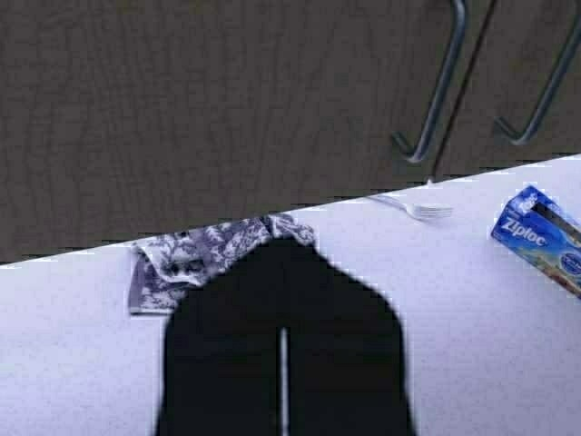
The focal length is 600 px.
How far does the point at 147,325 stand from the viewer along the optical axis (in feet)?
2.193

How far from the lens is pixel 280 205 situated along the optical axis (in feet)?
1.246

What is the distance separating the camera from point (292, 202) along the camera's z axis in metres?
0.381

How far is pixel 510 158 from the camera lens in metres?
0.436

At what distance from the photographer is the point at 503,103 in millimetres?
389

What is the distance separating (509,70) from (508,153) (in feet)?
0.255

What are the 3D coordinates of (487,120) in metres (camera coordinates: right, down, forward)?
(0.130, -0.075, 0.395)

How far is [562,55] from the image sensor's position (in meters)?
0.364

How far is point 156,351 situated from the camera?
64.8 cm

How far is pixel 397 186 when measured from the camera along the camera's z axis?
411mm

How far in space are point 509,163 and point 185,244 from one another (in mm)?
388

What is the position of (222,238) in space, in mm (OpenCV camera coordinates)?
(-78, 5, 707)

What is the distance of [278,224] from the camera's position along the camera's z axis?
745 mm

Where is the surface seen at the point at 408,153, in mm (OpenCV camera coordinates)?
(71, -48, 359)
